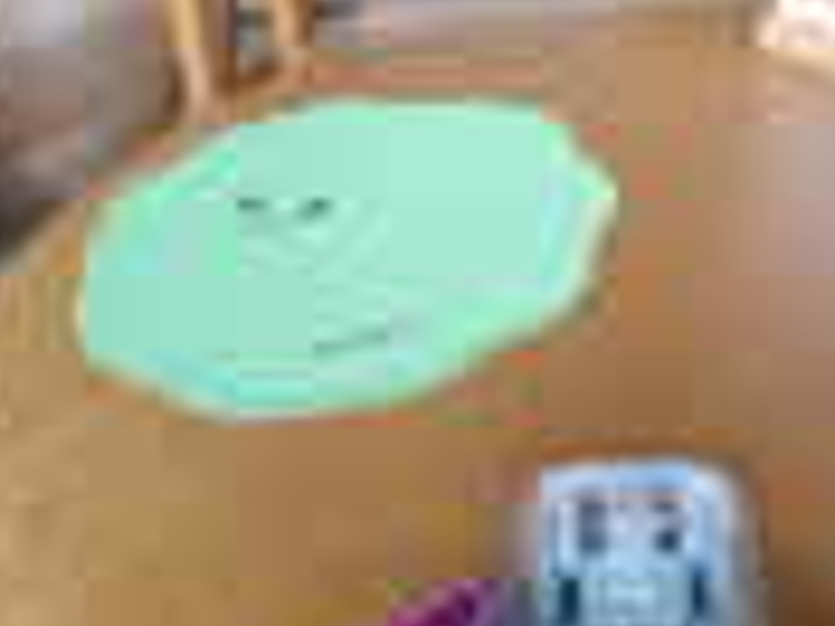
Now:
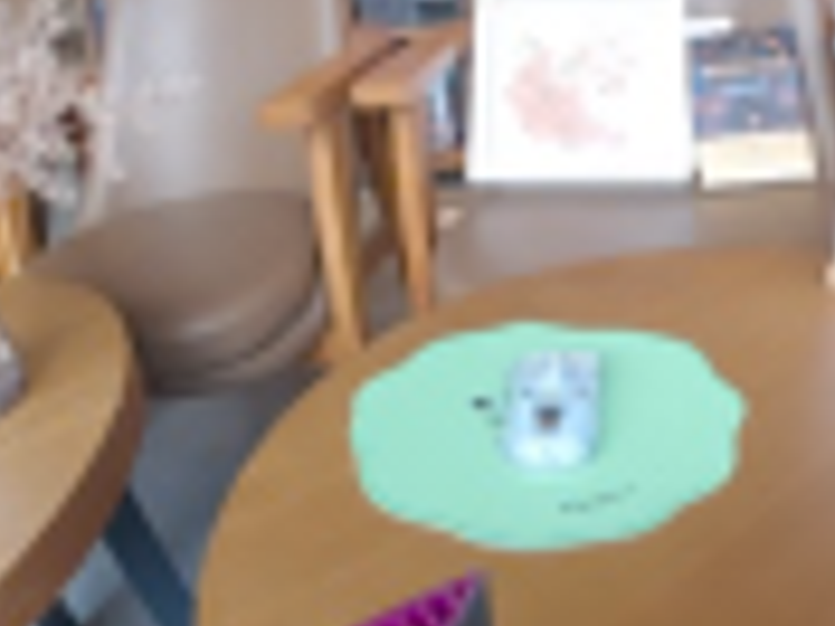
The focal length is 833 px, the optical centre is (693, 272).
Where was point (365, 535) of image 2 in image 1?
[64, 396]
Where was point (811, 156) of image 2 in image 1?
out of view
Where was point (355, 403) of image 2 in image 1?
[107, 216]
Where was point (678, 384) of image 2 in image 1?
[525, 167]
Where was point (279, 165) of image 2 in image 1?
out of view
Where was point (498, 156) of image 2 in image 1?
out of view
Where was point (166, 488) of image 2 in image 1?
hidden
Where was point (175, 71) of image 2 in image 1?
out of view
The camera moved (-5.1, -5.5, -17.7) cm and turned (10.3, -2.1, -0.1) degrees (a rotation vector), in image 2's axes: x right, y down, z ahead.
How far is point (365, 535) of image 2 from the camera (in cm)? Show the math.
Same point in image 1: (64, 396)
Lens distortion: too large to triangulate
Depth by eye ~ 42.6 cm
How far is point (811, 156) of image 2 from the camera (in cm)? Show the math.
Same point in image 1: out of view, so can't triangulate
Depth by eye ~ 109.6 cm
